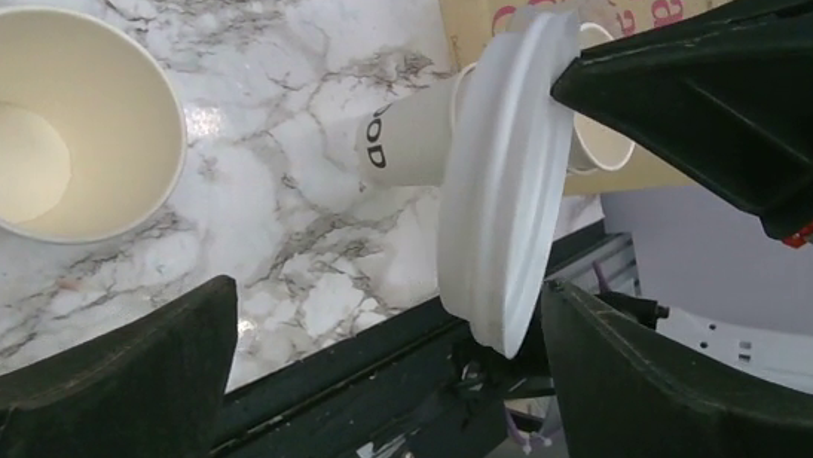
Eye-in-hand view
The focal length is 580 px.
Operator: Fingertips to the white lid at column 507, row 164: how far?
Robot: Roughly 4.9 cm.
